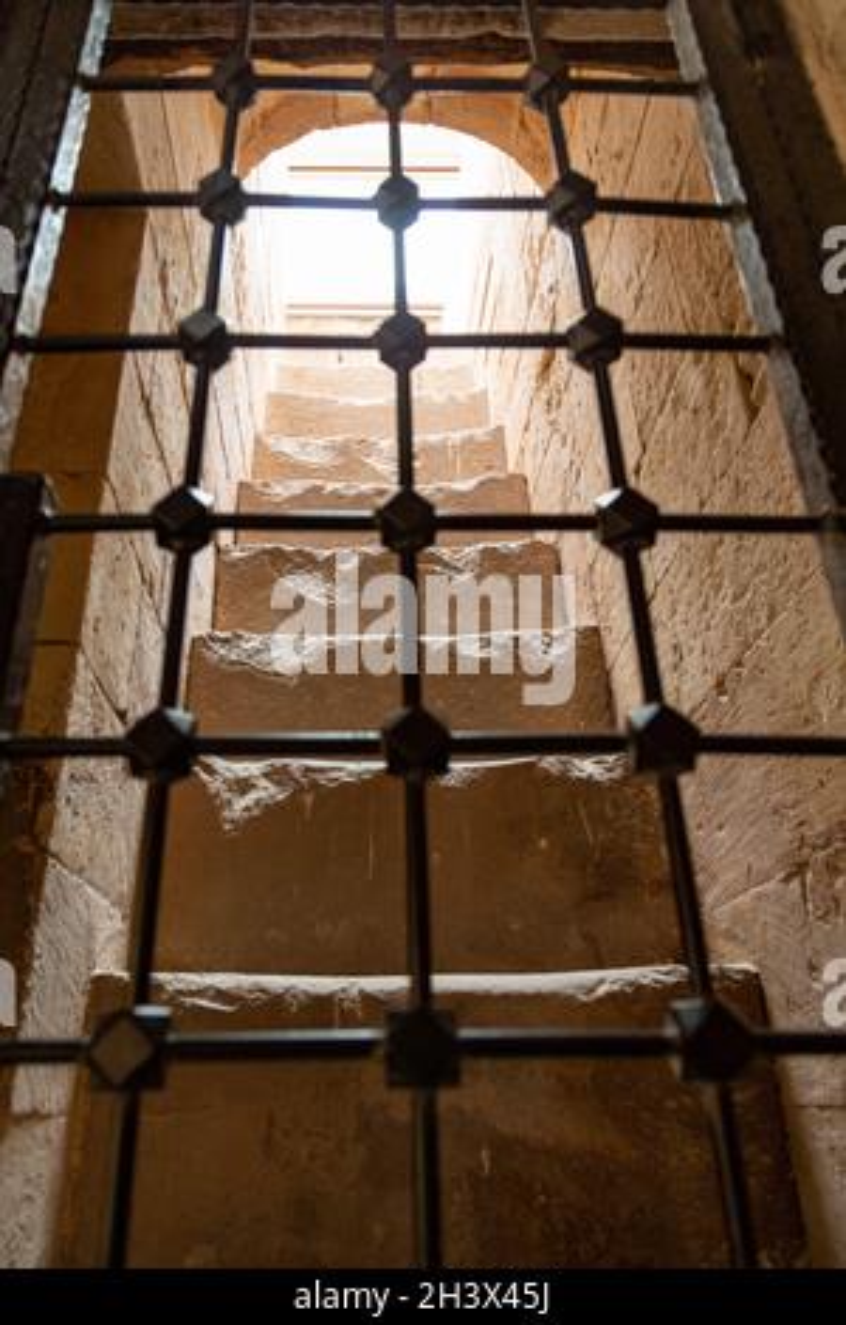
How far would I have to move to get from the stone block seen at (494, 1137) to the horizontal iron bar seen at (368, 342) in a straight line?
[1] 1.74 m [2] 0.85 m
[2]
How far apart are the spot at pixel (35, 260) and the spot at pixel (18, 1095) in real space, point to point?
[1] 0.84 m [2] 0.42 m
[1]
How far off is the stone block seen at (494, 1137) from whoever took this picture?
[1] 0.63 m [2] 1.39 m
[2]
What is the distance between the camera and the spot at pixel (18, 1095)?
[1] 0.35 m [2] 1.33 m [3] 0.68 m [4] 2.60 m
[2]
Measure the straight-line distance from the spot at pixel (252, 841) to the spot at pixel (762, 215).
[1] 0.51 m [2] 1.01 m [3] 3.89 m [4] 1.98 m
[2]
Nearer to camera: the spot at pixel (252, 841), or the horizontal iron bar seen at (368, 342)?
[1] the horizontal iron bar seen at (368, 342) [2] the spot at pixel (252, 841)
[1]
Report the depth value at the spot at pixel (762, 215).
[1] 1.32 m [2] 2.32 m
[1]
